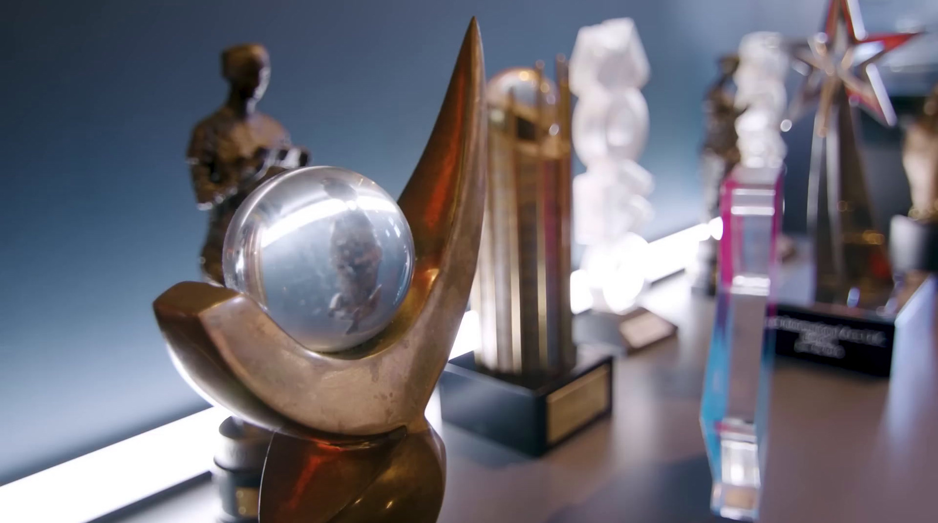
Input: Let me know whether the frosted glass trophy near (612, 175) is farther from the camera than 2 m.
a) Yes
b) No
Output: b
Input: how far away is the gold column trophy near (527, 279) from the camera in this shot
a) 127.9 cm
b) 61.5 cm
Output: b
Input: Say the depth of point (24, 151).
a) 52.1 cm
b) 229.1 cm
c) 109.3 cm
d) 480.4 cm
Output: a
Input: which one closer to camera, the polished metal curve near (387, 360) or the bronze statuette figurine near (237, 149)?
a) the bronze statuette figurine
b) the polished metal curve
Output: b
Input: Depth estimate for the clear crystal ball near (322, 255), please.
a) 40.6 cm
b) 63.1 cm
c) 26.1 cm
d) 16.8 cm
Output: a
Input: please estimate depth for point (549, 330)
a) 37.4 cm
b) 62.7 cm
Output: b
